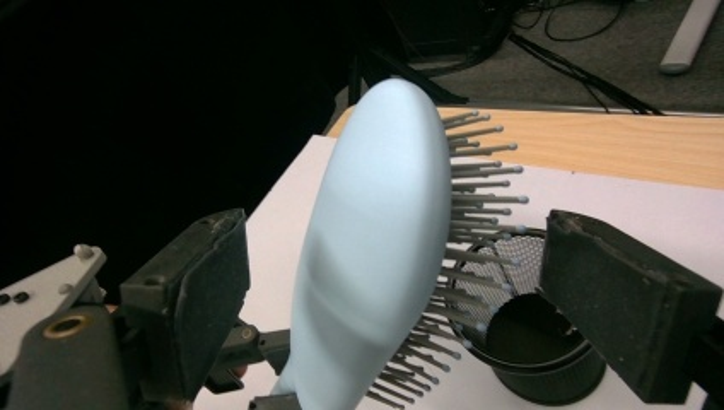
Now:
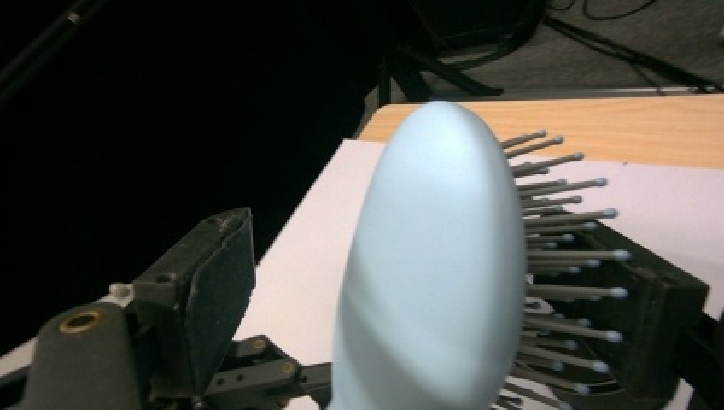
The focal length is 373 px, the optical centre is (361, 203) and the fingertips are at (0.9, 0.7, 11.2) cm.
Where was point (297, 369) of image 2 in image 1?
[256, 335]
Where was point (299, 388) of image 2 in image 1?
[257, 352]
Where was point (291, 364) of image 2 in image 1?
[250, 330]
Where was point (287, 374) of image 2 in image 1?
[247, 340]
